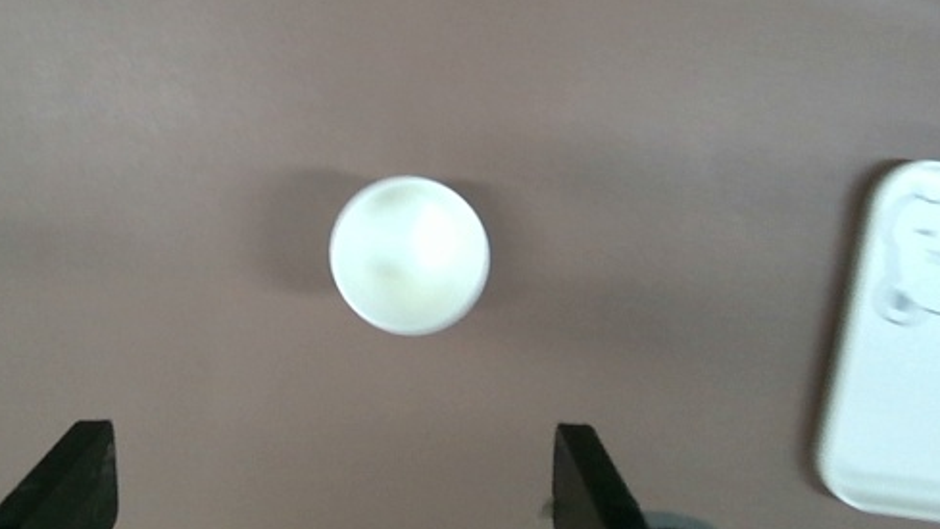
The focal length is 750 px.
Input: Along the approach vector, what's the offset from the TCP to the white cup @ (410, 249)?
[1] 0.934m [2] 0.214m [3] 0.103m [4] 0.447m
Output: 2
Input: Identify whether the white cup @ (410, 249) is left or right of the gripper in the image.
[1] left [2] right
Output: 2
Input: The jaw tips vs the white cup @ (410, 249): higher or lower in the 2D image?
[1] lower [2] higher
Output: 1
